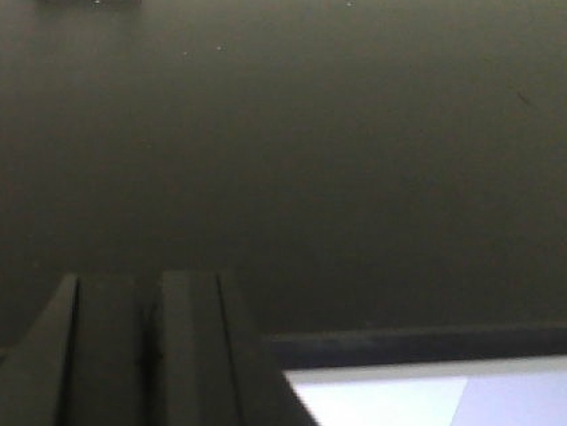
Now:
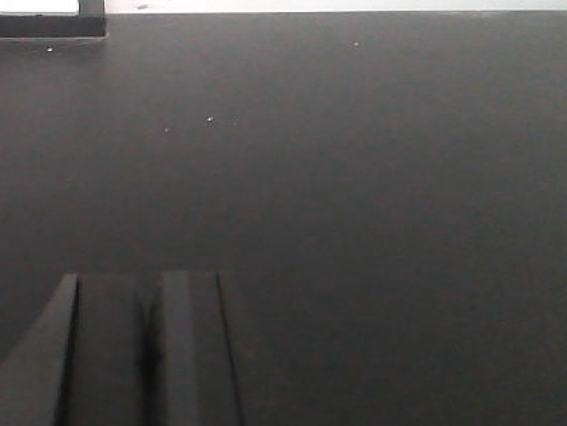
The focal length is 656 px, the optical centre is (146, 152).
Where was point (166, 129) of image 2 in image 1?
[184, 53]
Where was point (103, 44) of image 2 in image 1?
[139, 1]
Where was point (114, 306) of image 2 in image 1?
on the gripper
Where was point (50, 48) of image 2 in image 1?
[97, 1]
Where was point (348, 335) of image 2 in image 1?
[291, 160]
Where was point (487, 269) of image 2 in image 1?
[402, 136]
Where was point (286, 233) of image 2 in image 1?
[262, 112]
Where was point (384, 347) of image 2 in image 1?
[314, 167]
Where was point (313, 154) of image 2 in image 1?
[293, 71]
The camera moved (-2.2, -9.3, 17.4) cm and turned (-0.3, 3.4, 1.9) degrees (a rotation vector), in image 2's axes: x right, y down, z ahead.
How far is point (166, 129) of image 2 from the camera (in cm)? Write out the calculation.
Same point in image 1: (184, 53)
Lens distortion: small
With the camera's turn undone = (184, 53) rotated by (0.3, -3.4, -1.9) degrees = (142, 49)
Disparity in y = 49 − 129 = -80 px
Pixels from centre = 49 − 152 = -103 px
Depth = (focal length × move down − pixels from centre × move ahead) / disparity = (656 × (-9.3) − (-103) × 17.4) / (-80) = (-6100.8 − (-1792.2)) / (-80) = -4308.6 / (-80) = 53.9 cm
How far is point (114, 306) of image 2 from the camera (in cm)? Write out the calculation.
Same point in image 1: it moves with the camera, so can't triangulate
Depth by eye ≈ 10.5 cm
